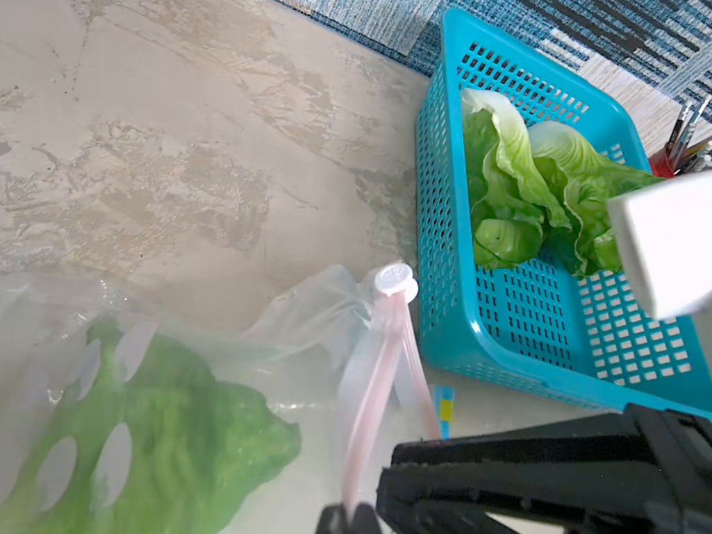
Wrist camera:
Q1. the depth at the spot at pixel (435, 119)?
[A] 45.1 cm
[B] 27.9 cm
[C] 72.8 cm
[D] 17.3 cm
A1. [A] 45.1 cm

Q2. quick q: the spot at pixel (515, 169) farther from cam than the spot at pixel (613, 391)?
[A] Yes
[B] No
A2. [A] Yes

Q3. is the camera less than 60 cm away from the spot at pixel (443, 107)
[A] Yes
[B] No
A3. [A] Yes

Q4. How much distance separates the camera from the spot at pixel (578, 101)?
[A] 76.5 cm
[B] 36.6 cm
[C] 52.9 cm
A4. [C] 52.9 cm

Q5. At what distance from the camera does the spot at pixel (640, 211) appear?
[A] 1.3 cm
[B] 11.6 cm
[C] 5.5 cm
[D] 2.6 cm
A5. [B] 11.6 cm

